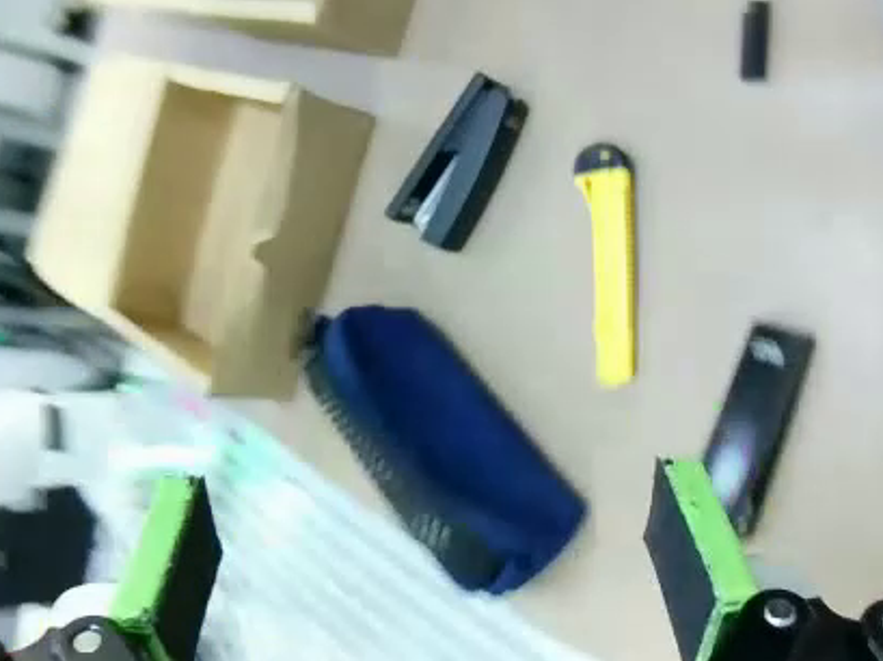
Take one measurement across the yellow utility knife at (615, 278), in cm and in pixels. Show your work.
Real size: about 14.3 cm
Opposite edges: (600, 143), (627, 381)
Size in the image = sqrt((627 - 600)^2 + (381 - 143)^2) = 240 px
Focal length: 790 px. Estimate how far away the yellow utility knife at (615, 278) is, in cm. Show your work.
Distance from the camera = focal length * real size / size in the image = 790 * 14.3 / 240 = 47.1 cm
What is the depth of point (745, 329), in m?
0.402
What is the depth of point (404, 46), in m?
0.595
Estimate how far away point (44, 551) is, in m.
2.068
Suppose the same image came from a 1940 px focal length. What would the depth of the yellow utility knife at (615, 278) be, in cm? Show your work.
Distance from the camera = focal length * real size / size in the image = 1940 * 14.3 / 240 = 115.6 cm
